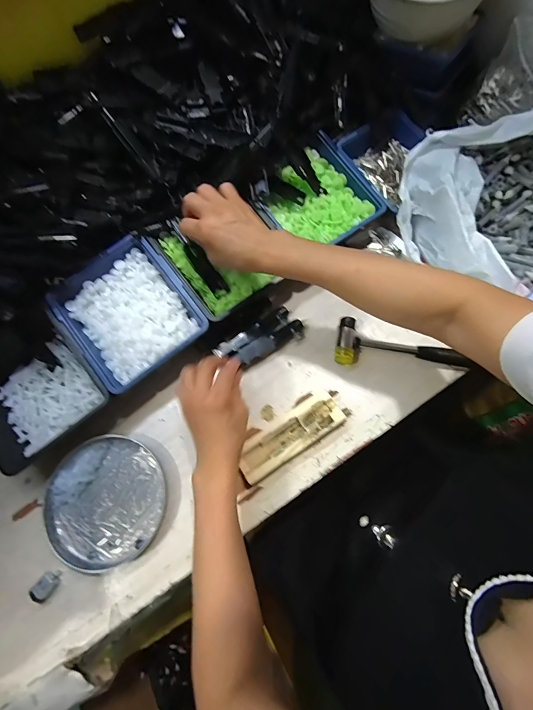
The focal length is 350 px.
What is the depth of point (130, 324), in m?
0.430
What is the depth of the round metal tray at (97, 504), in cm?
41.9
